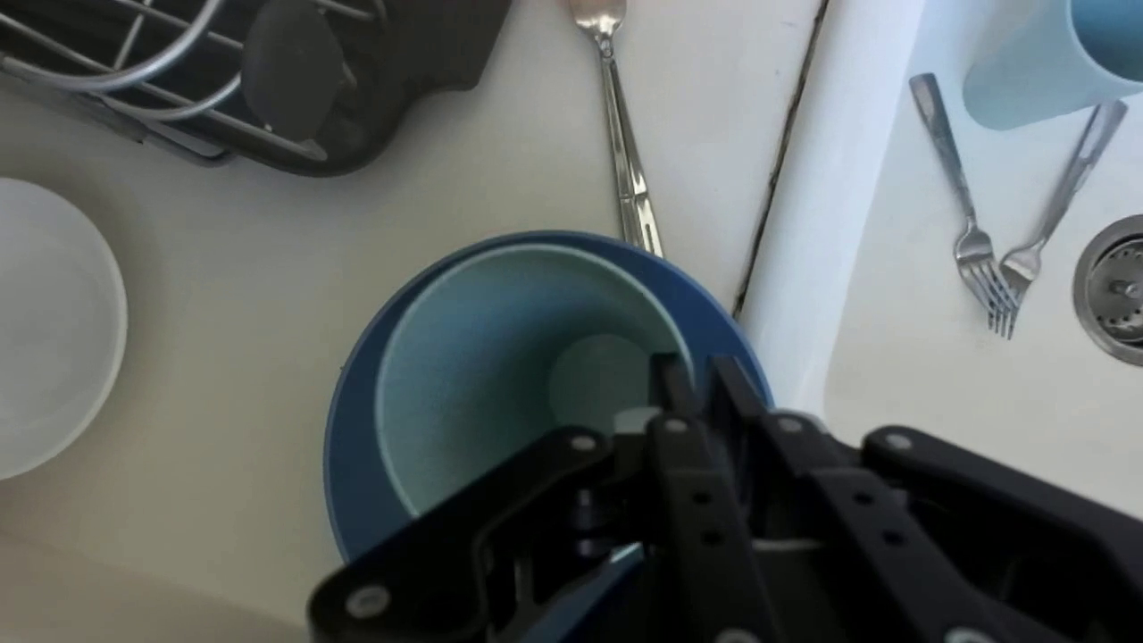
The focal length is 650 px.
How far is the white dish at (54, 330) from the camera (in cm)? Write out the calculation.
Real size ≈ 11.4 cm
Edges: (64, 198), (64, 450)
Size in pixels = 450 - 198 = 252 px
Distance = focal length × real size / size in pixels = 650 × 11.4 / 252 = 29.4 cm
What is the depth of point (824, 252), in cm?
28.9
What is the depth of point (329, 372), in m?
0.315
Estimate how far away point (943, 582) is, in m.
0.078
